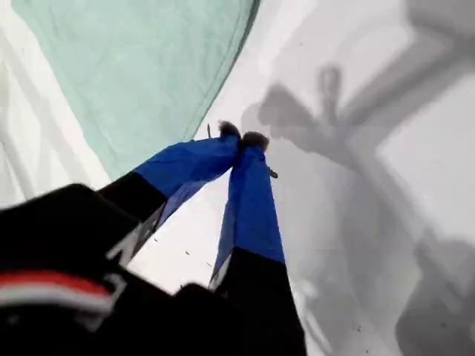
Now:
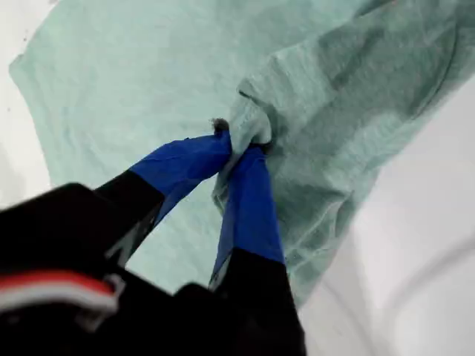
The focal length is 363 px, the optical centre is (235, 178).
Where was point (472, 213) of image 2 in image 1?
out of view
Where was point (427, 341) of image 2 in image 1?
out of view
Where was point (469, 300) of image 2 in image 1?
out of view
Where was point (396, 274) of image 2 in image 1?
out of view
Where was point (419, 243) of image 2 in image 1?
out of view
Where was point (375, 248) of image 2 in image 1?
out of view
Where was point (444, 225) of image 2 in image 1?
out of view
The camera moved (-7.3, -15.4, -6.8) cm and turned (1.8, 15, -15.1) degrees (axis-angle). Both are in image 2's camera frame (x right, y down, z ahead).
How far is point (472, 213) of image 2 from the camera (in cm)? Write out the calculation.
In image 1: out of view, so can't triangulate
Estimated depth: about 16.3 cm
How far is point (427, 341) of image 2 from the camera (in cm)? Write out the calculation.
In image 1: out of view, so can't triangulate
Estimated depth: about 17.2 cm
